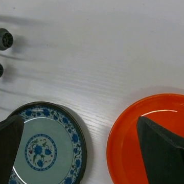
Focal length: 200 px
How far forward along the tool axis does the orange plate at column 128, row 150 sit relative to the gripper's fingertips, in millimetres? Approx. 32 millimetres.
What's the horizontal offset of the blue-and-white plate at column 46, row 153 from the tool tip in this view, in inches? Probably 2.1 inches to the left.
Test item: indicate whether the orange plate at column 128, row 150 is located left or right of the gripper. I'd say right.
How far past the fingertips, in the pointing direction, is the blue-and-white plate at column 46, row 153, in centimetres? 4.4 centimetres along the approach axis.
